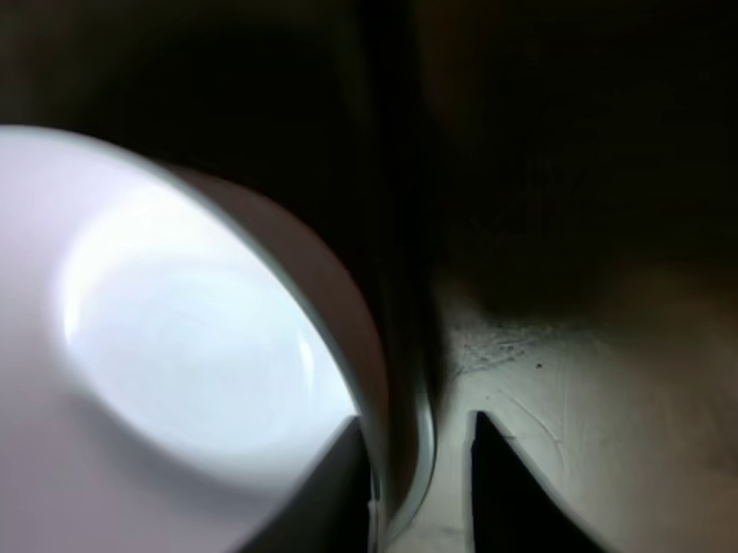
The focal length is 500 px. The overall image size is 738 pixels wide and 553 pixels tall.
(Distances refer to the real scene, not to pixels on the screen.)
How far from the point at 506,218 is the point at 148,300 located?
0.09 metres

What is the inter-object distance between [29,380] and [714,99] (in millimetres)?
172

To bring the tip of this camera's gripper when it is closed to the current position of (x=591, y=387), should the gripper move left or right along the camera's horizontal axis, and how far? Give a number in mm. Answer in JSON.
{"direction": "right", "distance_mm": 42}

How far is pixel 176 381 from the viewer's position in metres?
0.14

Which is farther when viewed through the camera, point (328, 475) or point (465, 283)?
point (465, 283)

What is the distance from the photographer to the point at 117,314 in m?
0.14

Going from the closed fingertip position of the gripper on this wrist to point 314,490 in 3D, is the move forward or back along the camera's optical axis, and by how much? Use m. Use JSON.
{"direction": "back", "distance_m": 0.028}

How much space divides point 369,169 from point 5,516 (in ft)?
0.39

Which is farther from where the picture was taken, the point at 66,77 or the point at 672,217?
the point at 66,77

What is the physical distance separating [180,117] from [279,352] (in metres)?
0.06

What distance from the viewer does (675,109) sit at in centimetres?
9.2

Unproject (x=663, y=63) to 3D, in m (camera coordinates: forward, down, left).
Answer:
(0.090, -0.041, -0.057)

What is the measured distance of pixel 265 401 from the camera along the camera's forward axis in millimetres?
133

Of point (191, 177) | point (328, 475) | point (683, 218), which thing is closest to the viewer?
point (328, 475)

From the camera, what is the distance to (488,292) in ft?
0.36

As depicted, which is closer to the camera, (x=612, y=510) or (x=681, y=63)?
(x=681, y=63)

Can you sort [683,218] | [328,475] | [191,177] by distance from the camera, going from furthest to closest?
[191,177] → [683,218] → [328,475]

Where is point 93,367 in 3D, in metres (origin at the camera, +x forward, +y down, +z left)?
(0.144, 0.025, 0.076)

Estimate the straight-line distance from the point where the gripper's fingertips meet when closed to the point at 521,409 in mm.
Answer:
35

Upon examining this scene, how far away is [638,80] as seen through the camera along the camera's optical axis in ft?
0.30

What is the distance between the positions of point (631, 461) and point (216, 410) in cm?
10.5

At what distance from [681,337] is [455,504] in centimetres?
6.9

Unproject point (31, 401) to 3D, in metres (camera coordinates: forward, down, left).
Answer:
(0.136, 0.032, 0.087)

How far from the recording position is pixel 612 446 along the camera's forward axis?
11.0 cm

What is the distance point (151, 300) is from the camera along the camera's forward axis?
133 mm

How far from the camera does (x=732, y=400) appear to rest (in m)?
0.10

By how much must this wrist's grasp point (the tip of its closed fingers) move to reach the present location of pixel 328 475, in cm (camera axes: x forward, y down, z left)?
(-2.5, -0.7, 1.3)
